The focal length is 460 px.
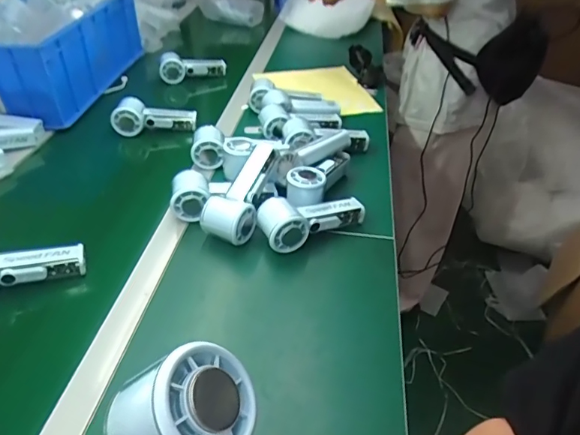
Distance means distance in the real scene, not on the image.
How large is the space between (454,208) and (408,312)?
41.5 cm

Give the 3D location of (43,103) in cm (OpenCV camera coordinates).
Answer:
(-47.7, -22.0, 89.7)

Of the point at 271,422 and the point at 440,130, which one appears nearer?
the point at 271,422

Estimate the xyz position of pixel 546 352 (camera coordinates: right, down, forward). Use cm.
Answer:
(75.4, 39.8, 136.1)

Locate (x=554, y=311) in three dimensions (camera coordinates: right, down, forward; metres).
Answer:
(0.699, 0.249, 1.226)

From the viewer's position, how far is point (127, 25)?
4.049 feet

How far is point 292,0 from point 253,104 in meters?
0.709

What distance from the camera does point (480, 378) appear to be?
4.489 feet

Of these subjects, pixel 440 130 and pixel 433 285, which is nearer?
pixel 440 130

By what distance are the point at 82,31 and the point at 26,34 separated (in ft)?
0.687

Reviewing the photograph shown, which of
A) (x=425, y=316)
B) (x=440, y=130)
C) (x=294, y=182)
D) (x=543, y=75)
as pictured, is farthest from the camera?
(x=425, y=316)

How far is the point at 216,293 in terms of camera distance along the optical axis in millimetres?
570

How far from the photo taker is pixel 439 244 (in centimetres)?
133.2

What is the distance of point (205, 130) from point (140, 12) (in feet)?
2.544

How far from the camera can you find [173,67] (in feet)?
3.711

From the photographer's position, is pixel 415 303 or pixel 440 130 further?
pixel 415 303

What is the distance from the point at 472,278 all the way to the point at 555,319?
46.2 centimetres

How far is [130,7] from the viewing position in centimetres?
123.0

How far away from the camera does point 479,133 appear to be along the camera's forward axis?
3.572 ft

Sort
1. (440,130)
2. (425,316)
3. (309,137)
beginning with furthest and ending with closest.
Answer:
(425,316) → (440,130) → (309,137)

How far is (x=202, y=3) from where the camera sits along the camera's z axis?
166.8 centimetres

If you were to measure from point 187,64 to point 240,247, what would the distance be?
0.678 meters

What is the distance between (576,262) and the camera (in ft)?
5.269
